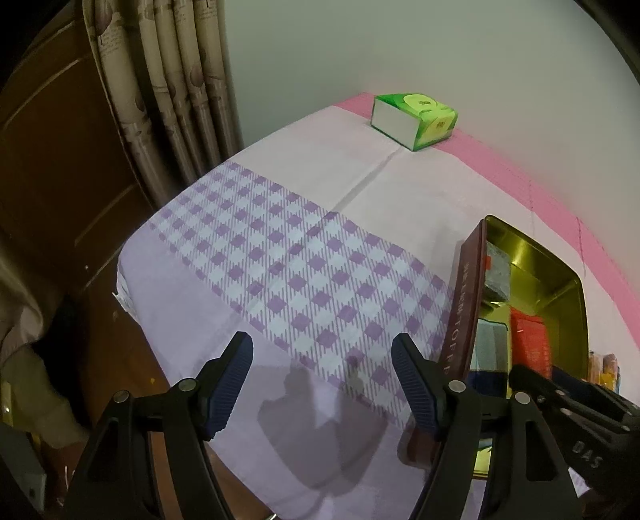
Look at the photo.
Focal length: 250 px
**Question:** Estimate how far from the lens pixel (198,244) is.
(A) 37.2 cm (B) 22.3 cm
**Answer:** B

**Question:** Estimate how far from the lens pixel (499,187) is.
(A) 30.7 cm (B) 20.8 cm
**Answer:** A

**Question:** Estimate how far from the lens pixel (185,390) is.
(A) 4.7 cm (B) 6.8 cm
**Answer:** B

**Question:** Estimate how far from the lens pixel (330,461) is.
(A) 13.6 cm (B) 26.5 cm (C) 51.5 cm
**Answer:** A

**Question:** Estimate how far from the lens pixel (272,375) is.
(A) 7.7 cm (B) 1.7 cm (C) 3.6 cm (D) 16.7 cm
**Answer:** D

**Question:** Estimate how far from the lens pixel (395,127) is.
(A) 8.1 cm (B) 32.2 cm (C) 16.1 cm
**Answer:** B

